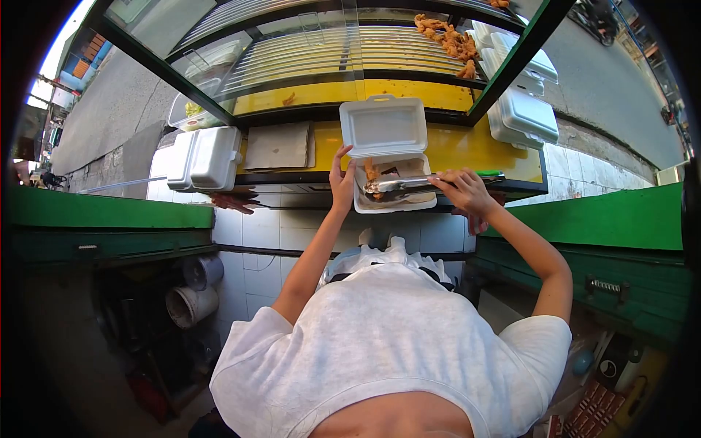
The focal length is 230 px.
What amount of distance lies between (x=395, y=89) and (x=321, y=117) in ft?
0.677

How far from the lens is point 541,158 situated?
0.490 meters

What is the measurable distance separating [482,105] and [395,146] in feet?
0.768

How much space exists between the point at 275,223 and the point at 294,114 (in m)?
0.972

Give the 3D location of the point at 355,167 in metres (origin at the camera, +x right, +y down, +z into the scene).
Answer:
(-0.001, -0.103, 0.483)

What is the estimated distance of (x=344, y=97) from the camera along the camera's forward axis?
19.57 inches

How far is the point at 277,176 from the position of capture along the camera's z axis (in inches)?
22.34

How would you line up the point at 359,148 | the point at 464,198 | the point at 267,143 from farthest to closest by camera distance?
the point at 267,143 > the point at 359,148 > the point at 464,198

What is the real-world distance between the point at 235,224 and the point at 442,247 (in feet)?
4.556

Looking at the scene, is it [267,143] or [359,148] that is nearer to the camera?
[359,148]

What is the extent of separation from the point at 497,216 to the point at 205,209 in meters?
1.599

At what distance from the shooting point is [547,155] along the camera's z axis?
127.5 centimetres

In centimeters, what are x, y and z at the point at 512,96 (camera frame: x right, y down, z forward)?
(36.4, -27.5, 37.7)

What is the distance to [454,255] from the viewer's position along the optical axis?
4.349 feet

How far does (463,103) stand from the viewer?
488 millimetres

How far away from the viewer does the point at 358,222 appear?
1.412 metres

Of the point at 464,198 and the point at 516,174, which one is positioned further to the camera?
the point at 516,174

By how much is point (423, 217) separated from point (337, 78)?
0.975m

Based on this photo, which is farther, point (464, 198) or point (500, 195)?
point (500, 195)

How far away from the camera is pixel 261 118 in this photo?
549 millimetres

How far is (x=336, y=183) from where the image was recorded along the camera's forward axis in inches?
18.27

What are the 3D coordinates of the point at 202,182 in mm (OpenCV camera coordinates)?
(-414, -86, 501)

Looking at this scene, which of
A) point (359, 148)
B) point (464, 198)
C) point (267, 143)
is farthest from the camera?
point (267, 143)
